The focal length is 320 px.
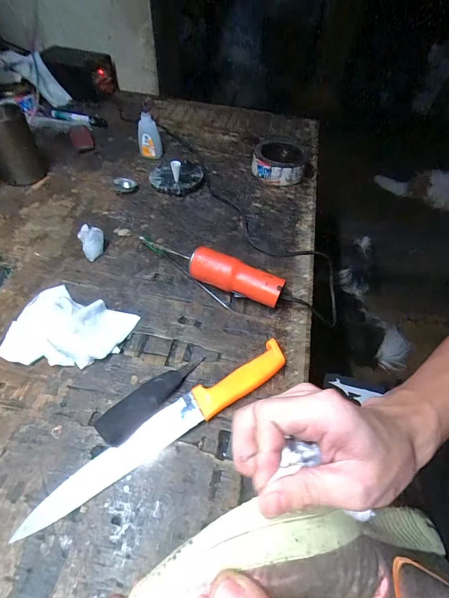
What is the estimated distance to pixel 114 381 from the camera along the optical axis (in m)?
0.355

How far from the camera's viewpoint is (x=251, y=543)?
0.171 metres

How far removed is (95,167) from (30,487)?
55.1 centimetres

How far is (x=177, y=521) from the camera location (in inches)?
10.91

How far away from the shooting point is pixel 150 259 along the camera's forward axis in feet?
1.556

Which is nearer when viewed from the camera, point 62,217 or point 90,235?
point 90,235

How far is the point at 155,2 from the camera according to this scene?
2.261 feet

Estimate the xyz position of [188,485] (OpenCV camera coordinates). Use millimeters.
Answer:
(-34, 173, 295)

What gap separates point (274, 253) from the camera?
49.4cm

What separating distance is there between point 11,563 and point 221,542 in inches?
8.10

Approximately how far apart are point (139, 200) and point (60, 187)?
14.9 cm

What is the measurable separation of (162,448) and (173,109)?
32.47 inches

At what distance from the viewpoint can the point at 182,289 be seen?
441mm

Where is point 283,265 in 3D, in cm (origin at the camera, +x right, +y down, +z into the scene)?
(8.9, -5.1, 48.1)

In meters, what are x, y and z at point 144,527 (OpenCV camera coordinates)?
(-0.069, 0.197, 0.273)

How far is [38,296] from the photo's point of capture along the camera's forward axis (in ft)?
1.349

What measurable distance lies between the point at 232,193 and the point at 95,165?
0.281 meters

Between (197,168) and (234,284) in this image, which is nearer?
(234,284)

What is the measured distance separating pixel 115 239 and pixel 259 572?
0.449m

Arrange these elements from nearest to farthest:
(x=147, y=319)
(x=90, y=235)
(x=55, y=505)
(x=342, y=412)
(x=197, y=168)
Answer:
1. (x=342, y=412)
2. (x=55, y=505)
3. (x=147, y=319)
4. (x=90, y=235)
5. (x=197, y=168)

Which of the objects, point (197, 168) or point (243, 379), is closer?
point (243, 379)

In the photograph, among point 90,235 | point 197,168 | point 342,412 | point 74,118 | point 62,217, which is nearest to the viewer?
point 342,412

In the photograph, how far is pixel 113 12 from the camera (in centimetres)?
70.9
